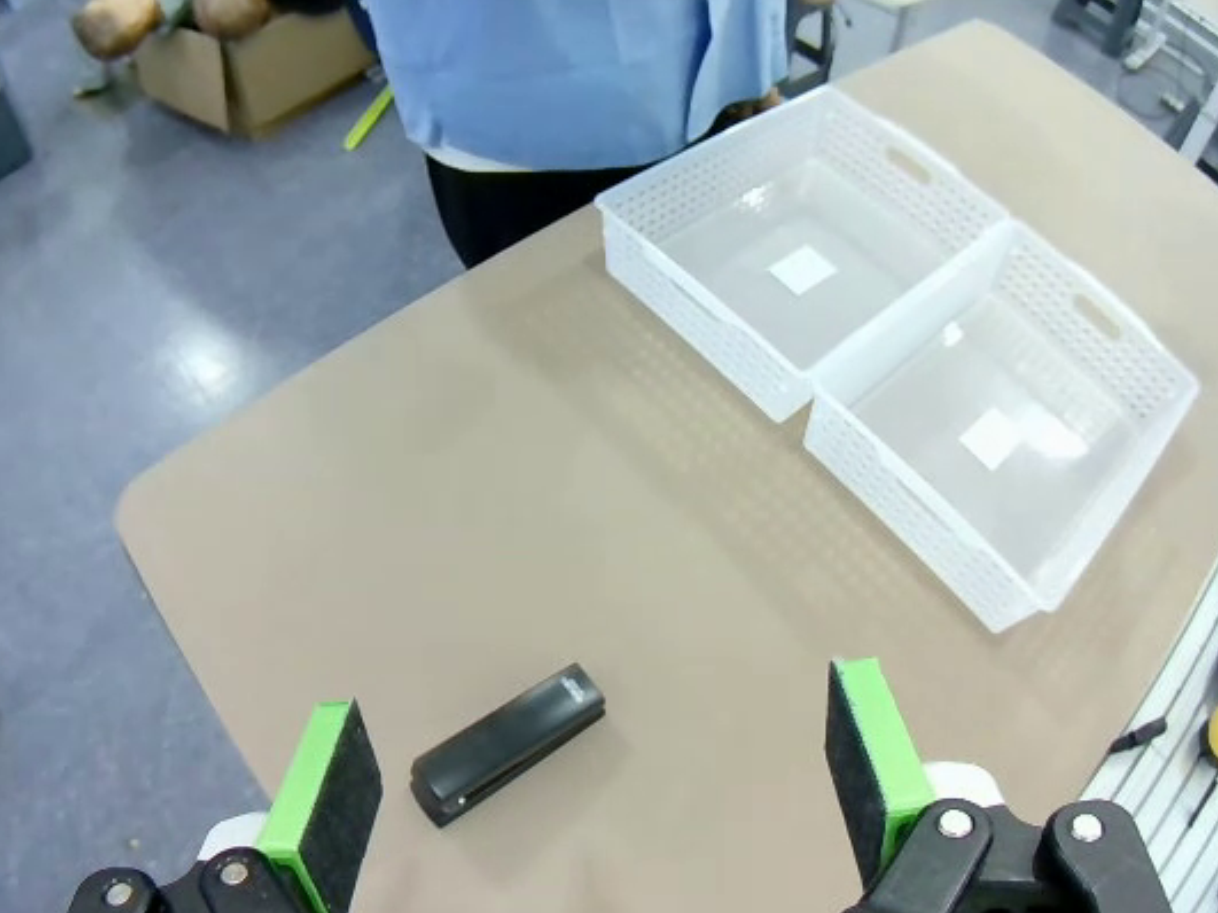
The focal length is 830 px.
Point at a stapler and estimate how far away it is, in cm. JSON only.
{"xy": [510, 744], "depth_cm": 43.3}
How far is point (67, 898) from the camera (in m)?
1.168
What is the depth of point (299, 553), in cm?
53.9
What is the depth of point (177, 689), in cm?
138.6
